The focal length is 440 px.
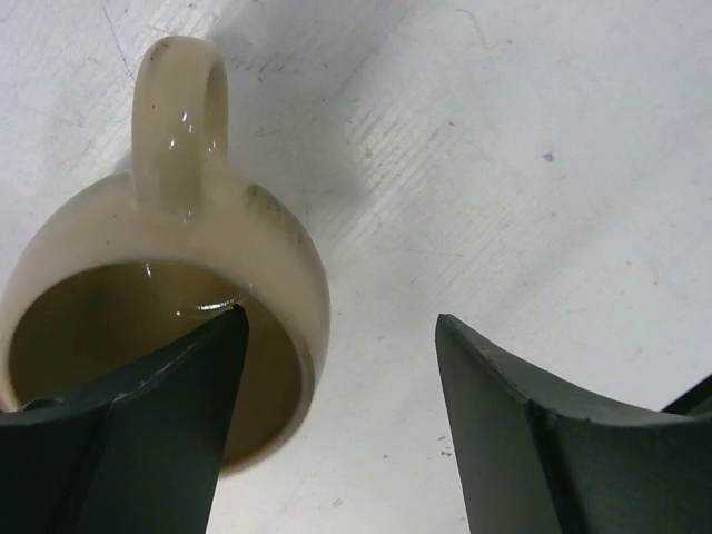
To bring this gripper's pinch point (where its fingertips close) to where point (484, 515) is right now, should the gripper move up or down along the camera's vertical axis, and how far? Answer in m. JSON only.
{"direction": "down", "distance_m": 0.036}

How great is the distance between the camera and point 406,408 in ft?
0.876

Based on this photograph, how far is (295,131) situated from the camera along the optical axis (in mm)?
180

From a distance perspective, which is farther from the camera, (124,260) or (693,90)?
(693,90)

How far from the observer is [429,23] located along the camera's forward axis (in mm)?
169

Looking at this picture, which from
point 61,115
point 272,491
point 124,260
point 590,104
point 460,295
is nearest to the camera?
point 124,260

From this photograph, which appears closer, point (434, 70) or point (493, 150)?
point (434, 70)

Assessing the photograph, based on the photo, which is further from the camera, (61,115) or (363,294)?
(363,294)

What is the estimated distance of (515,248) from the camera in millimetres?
224

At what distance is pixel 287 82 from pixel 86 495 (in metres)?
0.152

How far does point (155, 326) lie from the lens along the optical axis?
0.185 m

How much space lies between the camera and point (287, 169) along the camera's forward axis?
187mm

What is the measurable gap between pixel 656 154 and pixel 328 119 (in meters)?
0.162

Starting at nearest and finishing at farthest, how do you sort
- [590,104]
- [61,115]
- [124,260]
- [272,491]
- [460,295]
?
[124,260] → [61,115] → [590,104] → [460,295] → [272,491]

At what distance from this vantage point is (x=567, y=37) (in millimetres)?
179

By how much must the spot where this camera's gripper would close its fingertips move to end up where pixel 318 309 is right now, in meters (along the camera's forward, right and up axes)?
(-0.011, -0.006, 0.005)

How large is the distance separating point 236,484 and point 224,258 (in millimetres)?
218

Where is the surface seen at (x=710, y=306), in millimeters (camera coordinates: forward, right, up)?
(267, 220, -21)

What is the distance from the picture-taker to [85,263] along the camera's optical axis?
0.104 m

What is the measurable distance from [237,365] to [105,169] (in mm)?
101

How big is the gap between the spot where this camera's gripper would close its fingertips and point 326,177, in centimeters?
7.2

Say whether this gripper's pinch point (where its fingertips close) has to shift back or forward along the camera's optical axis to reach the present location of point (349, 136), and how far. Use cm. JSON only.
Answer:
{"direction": "forward", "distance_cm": 3.5}

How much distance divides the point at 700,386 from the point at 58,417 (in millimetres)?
380

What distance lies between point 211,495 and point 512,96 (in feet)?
0.614

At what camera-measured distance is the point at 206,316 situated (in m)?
0.200

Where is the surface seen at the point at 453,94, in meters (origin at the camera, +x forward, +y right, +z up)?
(0.183, 0.042, 0.075)

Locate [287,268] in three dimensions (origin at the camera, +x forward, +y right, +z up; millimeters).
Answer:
(128, -19, 1)
